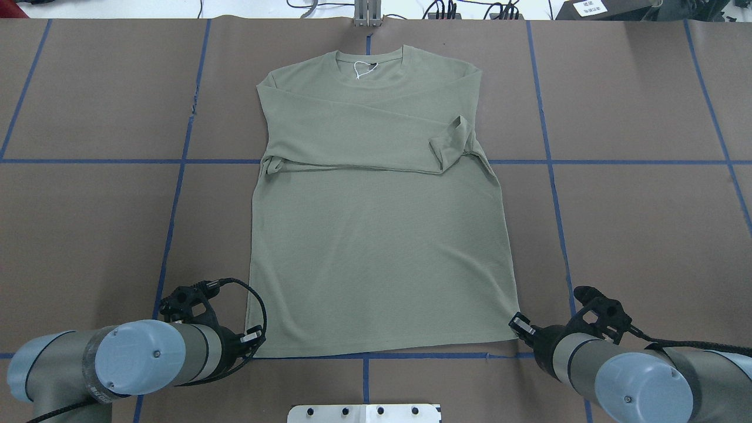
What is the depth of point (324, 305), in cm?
78.7
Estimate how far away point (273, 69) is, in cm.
98.3
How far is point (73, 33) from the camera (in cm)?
102.3
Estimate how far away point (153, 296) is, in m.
0.792
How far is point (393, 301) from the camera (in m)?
0.791
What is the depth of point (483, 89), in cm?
97.2
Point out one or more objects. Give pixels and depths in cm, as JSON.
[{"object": "olive green long-sleeve shirt", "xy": [404, 242], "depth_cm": 83.5}, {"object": "aluminium frame post", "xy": [367, 13], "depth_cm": 98.9}]
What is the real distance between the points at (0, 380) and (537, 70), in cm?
126.4
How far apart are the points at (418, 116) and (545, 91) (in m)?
0.315
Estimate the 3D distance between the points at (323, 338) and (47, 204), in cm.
64.5
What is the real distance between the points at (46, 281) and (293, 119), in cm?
58.1
